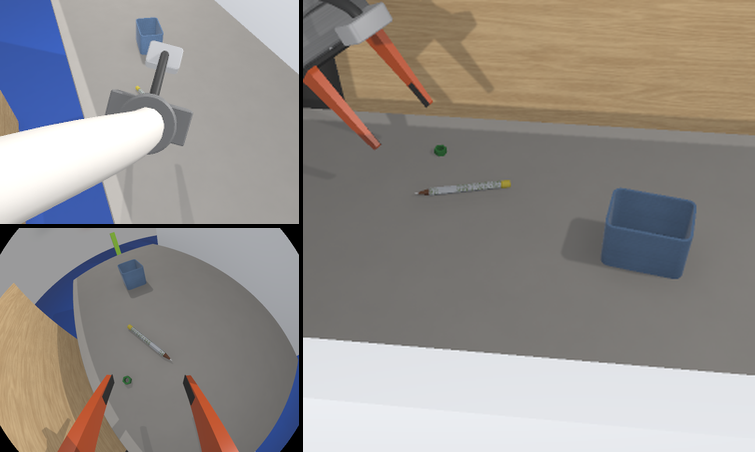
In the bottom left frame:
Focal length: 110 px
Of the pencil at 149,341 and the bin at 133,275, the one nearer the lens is the pencil.
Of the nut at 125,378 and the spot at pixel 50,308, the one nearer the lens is the nut at 125,378.
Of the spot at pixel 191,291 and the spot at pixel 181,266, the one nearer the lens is the spot at pixel 191,291.
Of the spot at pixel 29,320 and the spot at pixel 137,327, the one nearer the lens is the spot at pixel 137,327.
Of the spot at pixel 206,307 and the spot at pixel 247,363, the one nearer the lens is the spot at pixel 247,363.
